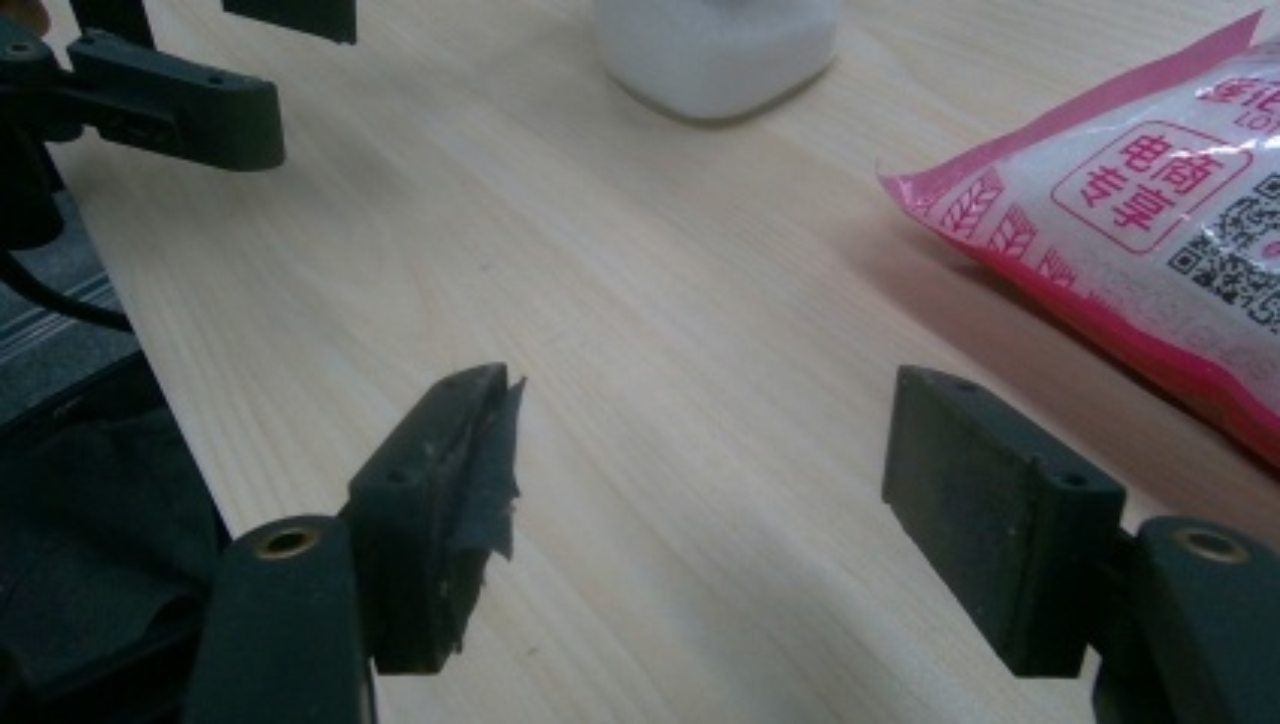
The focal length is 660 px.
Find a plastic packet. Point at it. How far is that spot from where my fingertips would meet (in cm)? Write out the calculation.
Where the fingertips would meet: pixel (691, 400), depth ≈ 11.2 cm
Plastic packet: pixel (1112, 203), depth ≈ 13.3 cm
Forward = object depth - fingertip depth = 13.3 - 11.2 = 2.1 cm
Right of the fingertips ≈ 8.8 cm
Down from the fingertips ≈ -3.9 cm
Distance = √(forward² + right² + down²) = √(2.1² + 8.8² + (-3.9)²) = 9.9 cm
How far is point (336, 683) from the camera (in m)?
0.049
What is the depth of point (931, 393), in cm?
8.2
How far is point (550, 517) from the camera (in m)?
0.147
